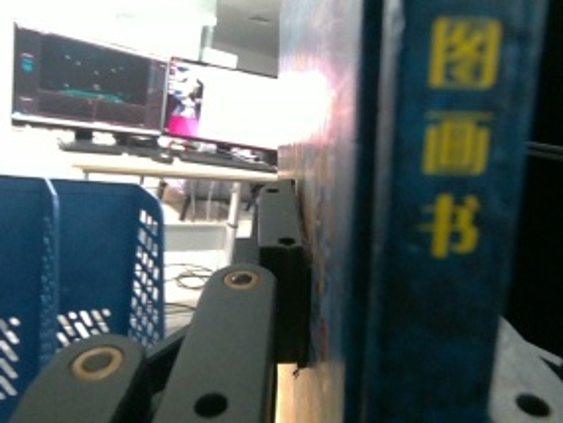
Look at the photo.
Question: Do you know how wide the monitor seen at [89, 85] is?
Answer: Edge to edge, the monitor seen at [89, 85] spans 365 mm.

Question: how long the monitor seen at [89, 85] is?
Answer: The true length of the monitor seen at [89, 85], not its pixel size, is 595 mm.

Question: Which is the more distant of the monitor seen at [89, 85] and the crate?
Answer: Of the monitor seen at [89, 85] and the crate, the more remote from the camera is the monitor.

